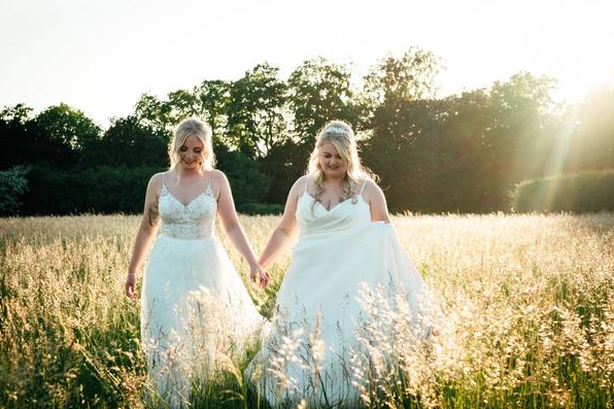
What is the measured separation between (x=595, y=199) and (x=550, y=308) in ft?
77.8

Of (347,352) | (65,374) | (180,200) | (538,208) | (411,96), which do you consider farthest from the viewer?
(411,96)

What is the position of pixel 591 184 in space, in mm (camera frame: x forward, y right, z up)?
(25699, 12198, 828)

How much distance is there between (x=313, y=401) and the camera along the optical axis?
265 centimetres

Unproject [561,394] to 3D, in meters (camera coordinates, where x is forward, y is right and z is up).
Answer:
(2.88, 1.24, -0.92)

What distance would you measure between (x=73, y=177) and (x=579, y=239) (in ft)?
113

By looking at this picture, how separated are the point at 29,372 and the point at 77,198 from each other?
3844cm

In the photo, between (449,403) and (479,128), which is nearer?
(449,403)

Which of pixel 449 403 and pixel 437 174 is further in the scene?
pixel 437 174

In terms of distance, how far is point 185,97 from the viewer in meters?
57.9

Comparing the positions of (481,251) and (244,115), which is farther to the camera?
(244,115)

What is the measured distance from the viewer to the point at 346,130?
4.94 meters

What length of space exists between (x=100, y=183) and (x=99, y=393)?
36706 millimetres

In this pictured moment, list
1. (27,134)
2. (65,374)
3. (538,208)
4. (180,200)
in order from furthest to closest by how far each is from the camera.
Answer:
(27,134) → (538,208) → (180,200) → (65,374)

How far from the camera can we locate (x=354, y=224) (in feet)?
15.6

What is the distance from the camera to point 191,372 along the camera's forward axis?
2852 millimetres

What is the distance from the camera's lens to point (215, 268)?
4.84m

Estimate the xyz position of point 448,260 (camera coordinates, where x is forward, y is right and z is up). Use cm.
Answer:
(816, 195, -77)

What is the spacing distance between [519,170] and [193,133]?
48.0 m

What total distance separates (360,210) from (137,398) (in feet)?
8.24

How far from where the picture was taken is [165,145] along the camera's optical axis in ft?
169

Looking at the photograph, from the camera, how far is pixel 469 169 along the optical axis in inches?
1948

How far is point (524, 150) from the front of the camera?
49.7 metres
